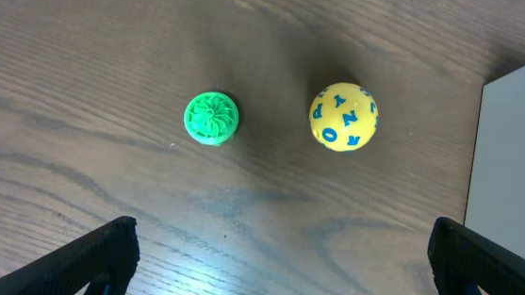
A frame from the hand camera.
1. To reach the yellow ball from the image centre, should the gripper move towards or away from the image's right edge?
towards
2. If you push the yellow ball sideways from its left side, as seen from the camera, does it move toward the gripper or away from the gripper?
away from the gripper
